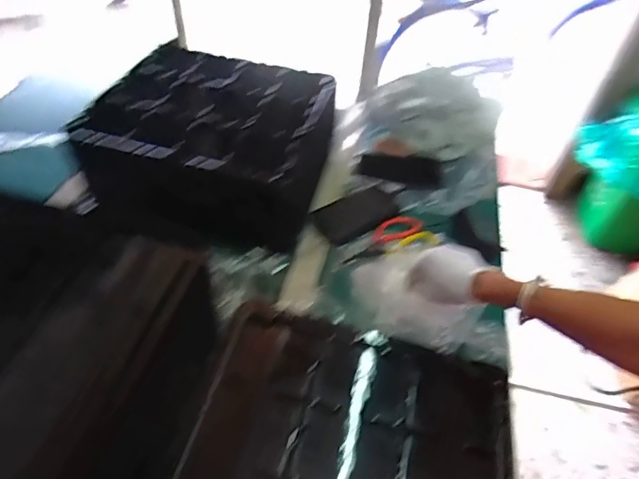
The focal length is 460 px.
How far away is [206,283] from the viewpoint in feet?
1.90

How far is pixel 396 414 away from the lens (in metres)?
0.51

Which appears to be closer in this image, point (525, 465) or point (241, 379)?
point (241, 379)

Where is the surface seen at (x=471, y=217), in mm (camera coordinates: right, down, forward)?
(261, -38, 788)

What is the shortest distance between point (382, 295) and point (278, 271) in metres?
0.16

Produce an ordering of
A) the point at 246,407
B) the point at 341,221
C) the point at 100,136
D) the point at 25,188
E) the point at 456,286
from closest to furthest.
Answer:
the point at 246,407 → the point at 456,286 → the point at 100,136 → the point at 341,221 → the point at 25,188

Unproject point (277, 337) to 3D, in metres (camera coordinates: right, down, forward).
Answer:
(-0.050, 0.117, 0.548)

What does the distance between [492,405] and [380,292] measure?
0.691 ft

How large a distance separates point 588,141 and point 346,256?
138.8 cm

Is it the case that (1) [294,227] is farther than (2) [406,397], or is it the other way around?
(1) [294,227]

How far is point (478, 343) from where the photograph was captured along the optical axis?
658 mm

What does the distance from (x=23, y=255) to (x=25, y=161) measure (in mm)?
537

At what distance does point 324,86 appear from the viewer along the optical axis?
0.82 metres

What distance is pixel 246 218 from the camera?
0.75 m

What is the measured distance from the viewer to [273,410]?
1.674 feet

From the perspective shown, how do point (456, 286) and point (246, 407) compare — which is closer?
point (246, 407)

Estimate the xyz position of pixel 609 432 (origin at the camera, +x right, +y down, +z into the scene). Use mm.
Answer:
(851, 566, 1345)

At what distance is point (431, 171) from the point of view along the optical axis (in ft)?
2.95

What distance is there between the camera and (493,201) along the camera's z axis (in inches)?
33.46

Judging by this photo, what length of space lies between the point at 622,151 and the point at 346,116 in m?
1.16

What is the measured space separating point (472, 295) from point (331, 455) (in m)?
0.24

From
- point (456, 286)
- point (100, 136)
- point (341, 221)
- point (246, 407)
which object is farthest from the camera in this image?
point (341, 221)

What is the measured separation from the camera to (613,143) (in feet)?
5.29
